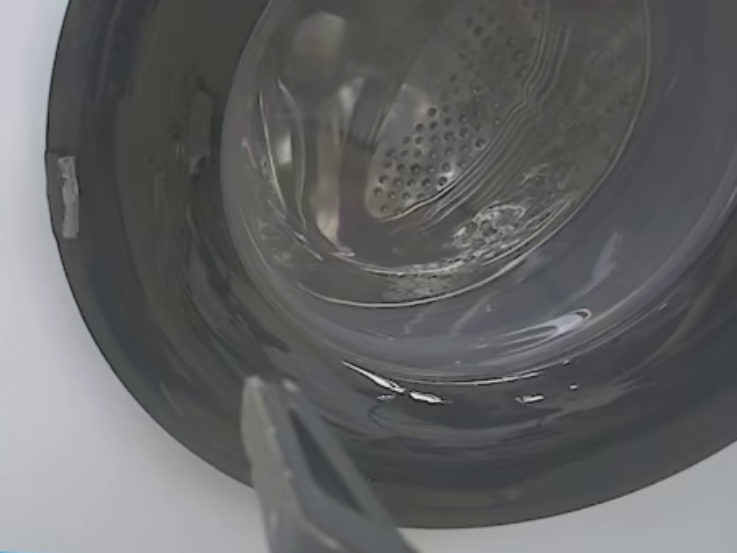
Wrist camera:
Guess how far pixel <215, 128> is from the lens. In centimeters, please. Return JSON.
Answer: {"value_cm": 46.9}
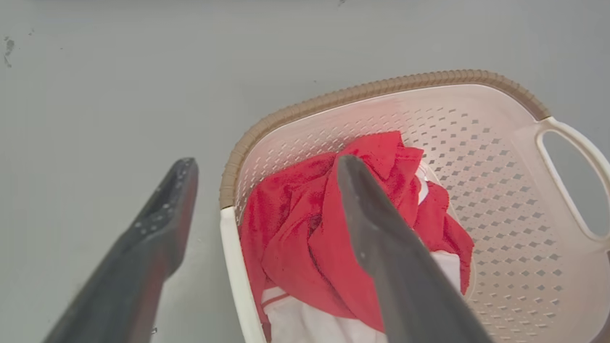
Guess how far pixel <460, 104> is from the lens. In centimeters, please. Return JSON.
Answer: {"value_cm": 34.7}
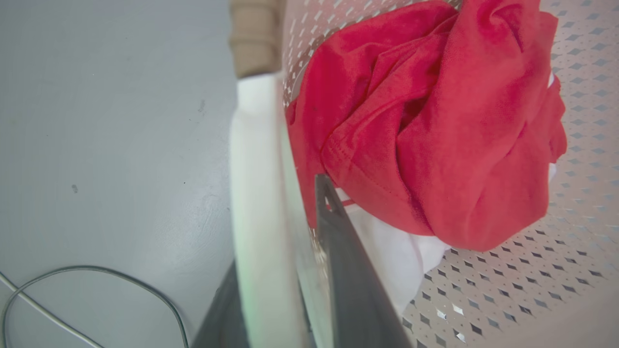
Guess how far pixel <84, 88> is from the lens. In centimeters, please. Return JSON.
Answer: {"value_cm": 36.9}
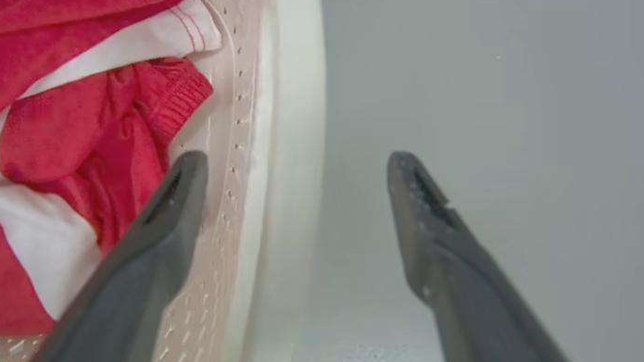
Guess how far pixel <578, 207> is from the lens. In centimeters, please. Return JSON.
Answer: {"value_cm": 29.0}
